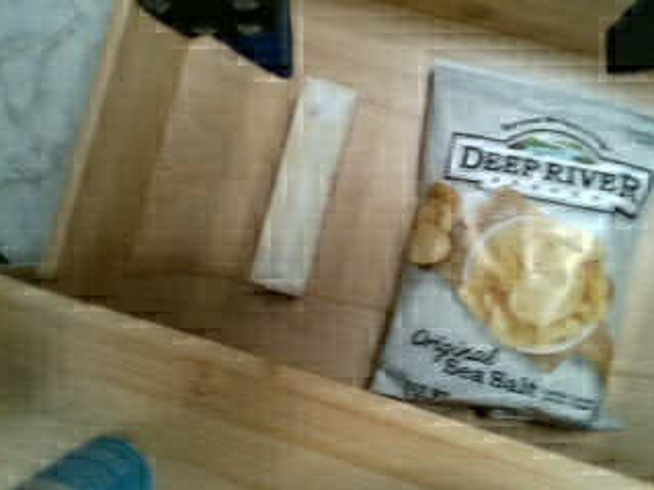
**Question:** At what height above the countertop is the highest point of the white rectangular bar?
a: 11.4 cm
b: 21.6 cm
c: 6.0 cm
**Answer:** c

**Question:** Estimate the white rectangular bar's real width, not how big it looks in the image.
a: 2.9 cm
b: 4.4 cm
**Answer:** a

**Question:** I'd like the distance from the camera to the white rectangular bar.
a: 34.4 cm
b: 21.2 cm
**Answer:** a

